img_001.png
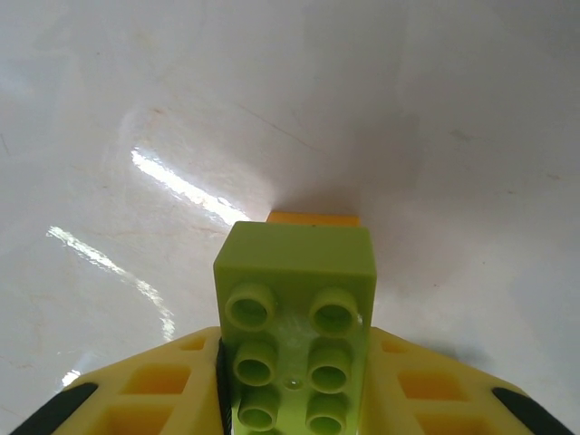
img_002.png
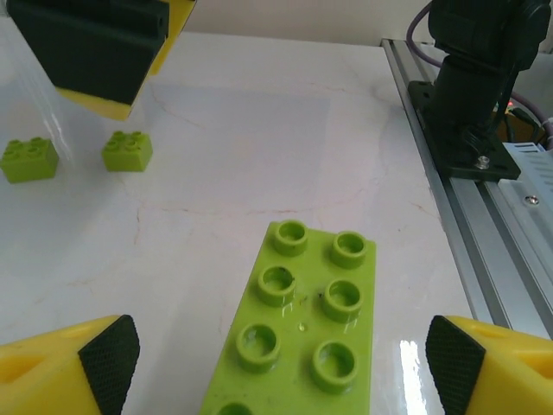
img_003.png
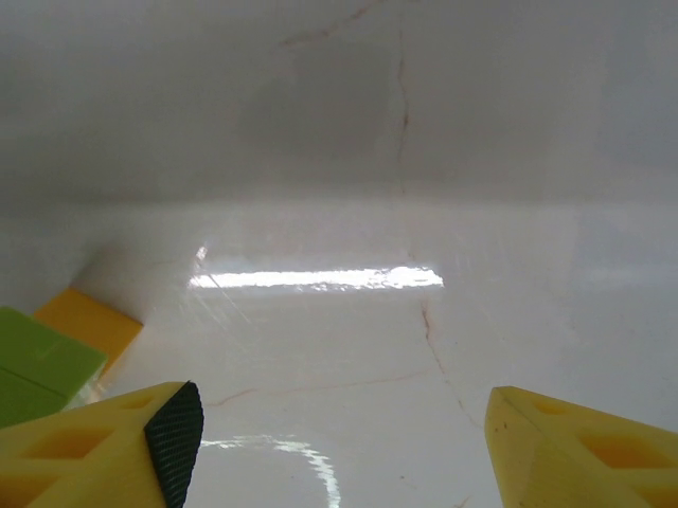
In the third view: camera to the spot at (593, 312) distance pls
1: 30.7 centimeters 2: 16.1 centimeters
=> 2
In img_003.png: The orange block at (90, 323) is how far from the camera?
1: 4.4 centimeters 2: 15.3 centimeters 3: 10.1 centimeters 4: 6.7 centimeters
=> 2
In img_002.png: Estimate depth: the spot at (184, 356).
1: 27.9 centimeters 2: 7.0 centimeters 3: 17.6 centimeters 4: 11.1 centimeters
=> 3
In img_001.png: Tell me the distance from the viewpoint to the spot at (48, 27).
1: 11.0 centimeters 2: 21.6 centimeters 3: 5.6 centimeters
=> 1
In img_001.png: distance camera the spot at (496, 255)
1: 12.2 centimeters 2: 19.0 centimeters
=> 1
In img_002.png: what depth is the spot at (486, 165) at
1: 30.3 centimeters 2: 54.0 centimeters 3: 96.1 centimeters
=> 1
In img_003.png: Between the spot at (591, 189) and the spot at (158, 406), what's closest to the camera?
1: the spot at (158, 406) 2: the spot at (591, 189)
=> 1
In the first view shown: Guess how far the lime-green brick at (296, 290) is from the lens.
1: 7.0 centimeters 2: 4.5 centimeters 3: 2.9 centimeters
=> 1
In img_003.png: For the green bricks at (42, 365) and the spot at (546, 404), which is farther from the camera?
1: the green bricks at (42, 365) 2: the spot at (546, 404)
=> 1
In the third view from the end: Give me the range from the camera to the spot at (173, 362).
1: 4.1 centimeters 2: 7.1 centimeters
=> 2
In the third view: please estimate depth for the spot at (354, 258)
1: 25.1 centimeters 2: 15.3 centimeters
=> 2
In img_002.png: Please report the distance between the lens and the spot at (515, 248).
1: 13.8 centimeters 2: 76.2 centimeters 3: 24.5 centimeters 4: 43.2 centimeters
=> 3
